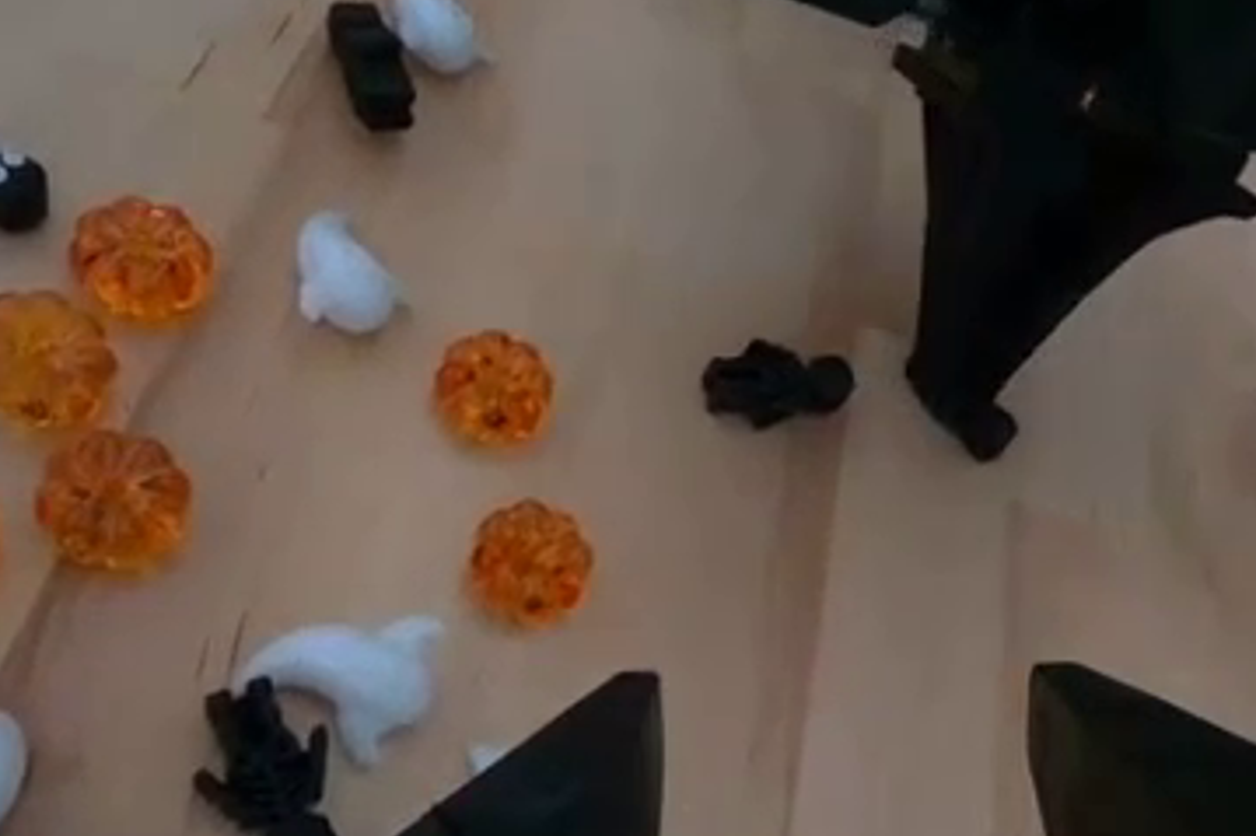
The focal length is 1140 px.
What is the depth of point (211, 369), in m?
0.21
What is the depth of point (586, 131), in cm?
27.5
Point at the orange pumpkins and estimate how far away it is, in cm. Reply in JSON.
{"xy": [43, 355], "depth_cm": 19.0}
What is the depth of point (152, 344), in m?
0.21
